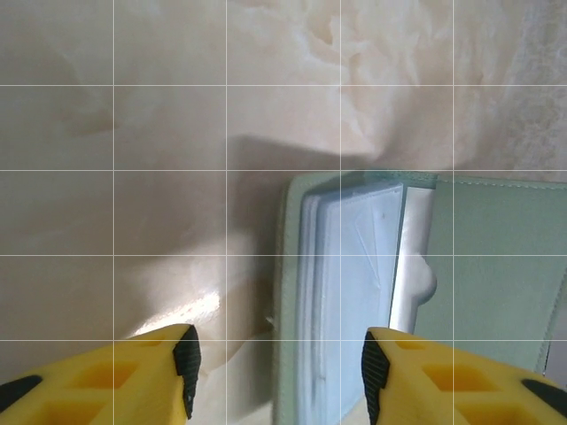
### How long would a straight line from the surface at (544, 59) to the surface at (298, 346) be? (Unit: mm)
359

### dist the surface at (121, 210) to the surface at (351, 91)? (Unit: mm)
102

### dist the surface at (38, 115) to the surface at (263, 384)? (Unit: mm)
119

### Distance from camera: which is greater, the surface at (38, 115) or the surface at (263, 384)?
surface at (263, 384)

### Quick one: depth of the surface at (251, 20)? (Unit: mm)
106

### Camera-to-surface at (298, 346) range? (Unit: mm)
118

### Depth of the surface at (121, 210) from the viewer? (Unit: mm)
91

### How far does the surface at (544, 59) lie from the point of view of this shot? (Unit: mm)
314

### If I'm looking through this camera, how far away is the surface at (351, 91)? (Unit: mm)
143

